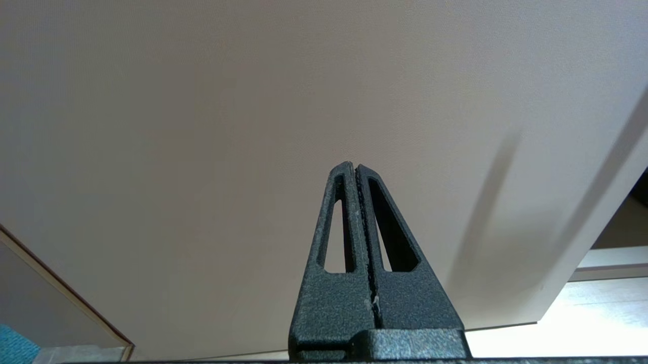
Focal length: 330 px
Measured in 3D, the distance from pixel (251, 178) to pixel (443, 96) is 10.7 inches.
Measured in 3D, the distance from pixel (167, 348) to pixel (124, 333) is 4.5 inches.
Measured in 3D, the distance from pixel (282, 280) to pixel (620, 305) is 32.4 inches.
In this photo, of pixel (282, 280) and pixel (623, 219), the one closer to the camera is pixel (282, 280).
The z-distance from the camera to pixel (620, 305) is 31.2 inches.
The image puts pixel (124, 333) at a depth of 29.9 inches.
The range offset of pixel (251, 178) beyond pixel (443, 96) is 2.9 inches.
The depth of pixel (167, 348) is 32.3 inches.
